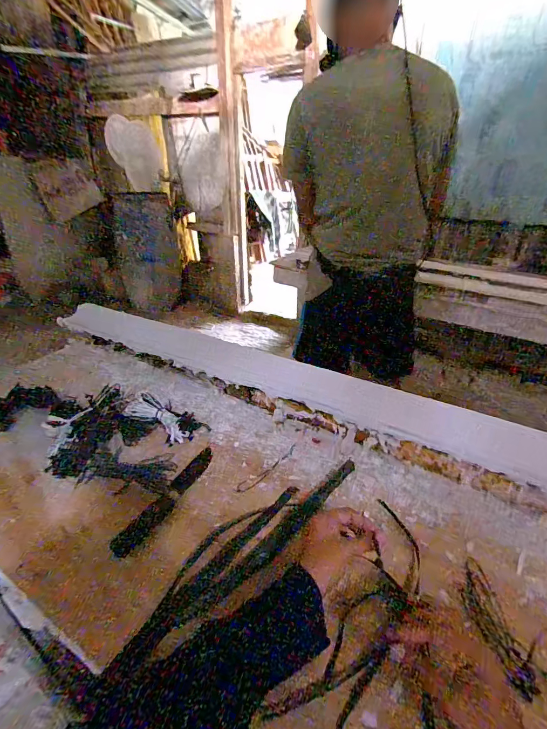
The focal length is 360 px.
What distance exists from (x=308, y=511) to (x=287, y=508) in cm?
3.2

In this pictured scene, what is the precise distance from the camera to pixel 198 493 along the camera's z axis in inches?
21.60

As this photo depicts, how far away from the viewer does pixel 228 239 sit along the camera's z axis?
2742 millimetres

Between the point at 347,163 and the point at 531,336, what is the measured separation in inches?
32.25

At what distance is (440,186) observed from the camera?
38.95 inches

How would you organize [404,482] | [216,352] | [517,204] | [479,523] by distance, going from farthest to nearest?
[517,204] → [216,352] → [404,482] → [479,523]

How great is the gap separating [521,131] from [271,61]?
147.4cm

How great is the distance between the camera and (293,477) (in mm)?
582

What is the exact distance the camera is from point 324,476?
1.899 ft

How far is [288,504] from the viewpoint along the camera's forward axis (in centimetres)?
53.6

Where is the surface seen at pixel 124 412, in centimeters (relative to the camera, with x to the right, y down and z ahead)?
(-26.8, 8.7, 64.8)

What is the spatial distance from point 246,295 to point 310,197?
1.903m

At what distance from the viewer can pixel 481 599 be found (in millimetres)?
426

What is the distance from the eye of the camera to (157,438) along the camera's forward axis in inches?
25.01

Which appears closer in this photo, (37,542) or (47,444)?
(37,542)

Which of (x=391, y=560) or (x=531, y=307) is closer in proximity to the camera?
(x=391, y=560)

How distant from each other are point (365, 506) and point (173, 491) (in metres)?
0.289

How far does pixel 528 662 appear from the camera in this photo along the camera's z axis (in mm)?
374

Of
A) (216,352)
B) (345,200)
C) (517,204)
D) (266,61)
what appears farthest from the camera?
(266,61)

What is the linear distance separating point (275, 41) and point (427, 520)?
2.645 m

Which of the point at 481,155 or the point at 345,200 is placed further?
the point at 481,155

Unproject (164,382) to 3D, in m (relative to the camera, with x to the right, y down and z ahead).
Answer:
(-0.240, 0.040, 0.795)

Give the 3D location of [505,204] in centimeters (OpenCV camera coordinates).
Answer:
(122.6, -84.4, 190.4)
